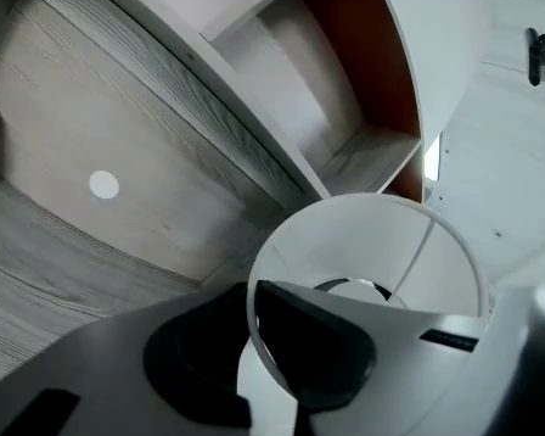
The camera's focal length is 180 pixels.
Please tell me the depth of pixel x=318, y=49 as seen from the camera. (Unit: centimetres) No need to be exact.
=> 23 cm
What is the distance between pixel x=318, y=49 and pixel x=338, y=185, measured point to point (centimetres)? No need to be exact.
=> 25 cm
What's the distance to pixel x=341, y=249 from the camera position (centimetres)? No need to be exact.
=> 15 cm
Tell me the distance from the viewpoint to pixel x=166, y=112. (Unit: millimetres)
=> 197 mm
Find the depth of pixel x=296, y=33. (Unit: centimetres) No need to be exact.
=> 20 cm
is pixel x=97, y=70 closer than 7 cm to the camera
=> No
